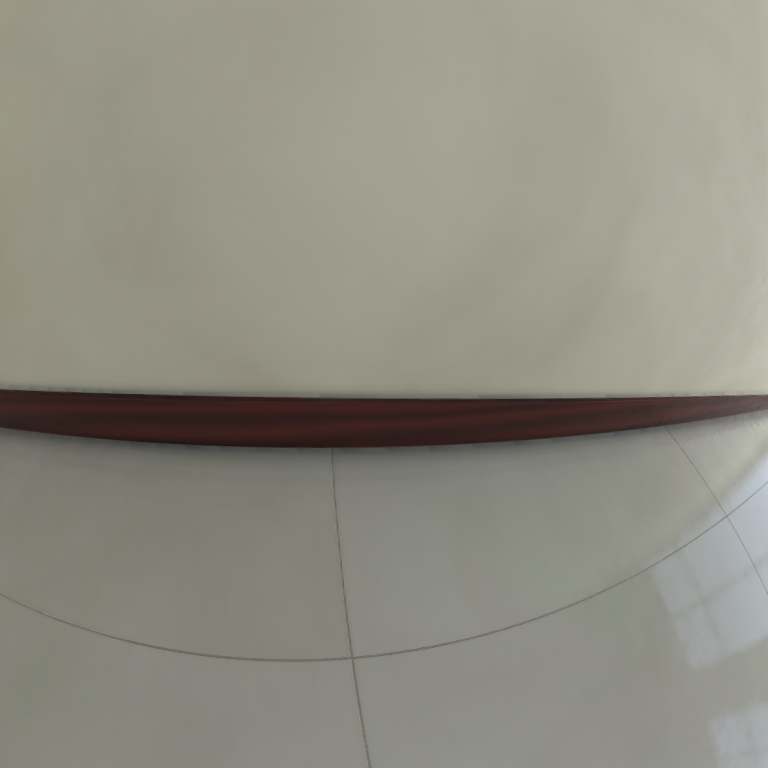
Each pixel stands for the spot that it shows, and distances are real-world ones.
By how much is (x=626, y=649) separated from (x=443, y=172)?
1.976 feet

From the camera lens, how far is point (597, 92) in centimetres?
22.1

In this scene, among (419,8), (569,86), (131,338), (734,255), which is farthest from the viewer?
(734,255)

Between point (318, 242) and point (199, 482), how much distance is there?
337 mm

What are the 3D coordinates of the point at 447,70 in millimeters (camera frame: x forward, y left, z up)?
(213, -57, 283)

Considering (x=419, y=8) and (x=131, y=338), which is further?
(x=131, y=338)

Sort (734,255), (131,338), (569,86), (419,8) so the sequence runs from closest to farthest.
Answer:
(419,8) < (569,86) < (131,338) < (734,255)

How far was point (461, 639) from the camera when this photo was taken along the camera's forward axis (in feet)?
0.964

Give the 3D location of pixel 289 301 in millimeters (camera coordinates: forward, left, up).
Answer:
(345, 100, 87)

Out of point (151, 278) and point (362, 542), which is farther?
point (362, 542)

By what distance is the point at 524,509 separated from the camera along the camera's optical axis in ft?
1.451

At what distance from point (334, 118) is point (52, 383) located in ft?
1.693

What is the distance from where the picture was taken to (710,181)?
0.922 feet

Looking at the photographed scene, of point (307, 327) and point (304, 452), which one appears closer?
point (307, 327)

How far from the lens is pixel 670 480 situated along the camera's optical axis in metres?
0.511

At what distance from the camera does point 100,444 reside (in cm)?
39.9

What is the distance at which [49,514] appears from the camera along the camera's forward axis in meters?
0.286

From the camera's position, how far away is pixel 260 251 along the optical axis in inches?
12.00

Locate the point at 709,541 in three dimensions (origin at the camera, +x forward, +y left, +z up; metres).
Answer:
(0.390, -0.622, -0.301)

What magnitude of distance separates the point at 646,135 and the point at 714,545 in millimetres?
702

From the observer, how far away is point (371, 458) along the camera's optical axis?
483 millimetres

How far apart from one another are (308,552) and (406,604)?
0.127 meters

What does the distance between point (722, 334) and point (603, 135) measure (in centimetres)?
60.2
